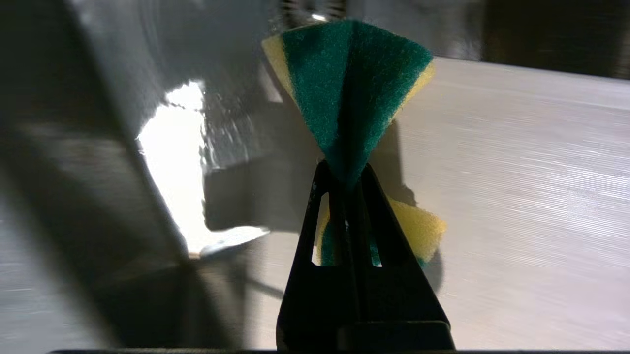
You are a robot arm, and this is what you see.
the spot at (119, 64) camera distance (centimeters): 32.3
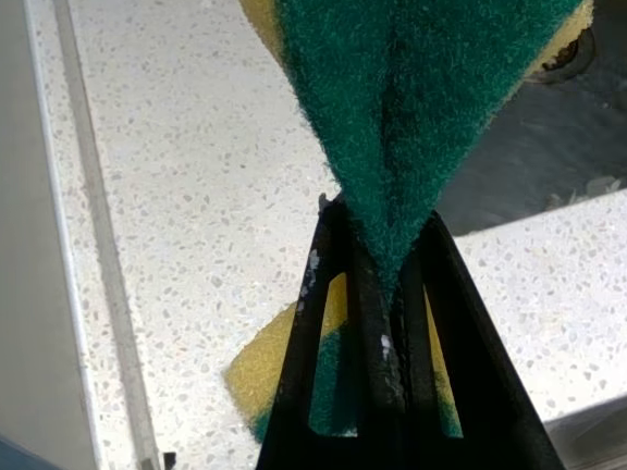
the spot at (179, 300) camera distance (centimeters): 35.0
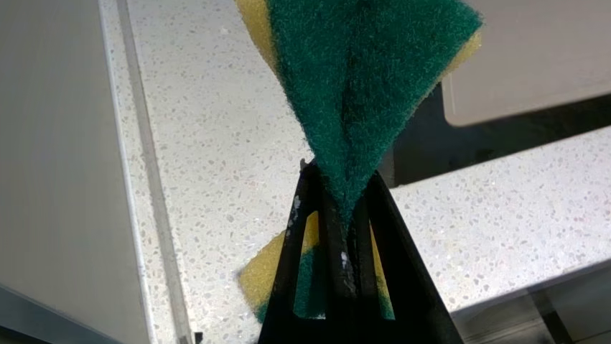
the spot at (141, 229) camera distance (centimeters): 32.4
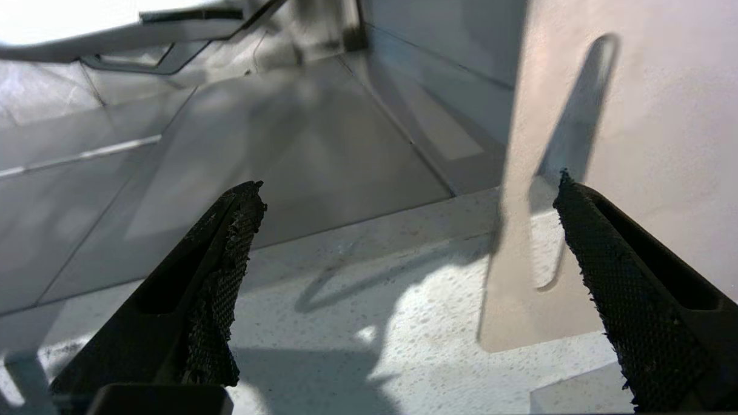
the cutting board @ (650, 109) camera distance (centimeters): 19.6
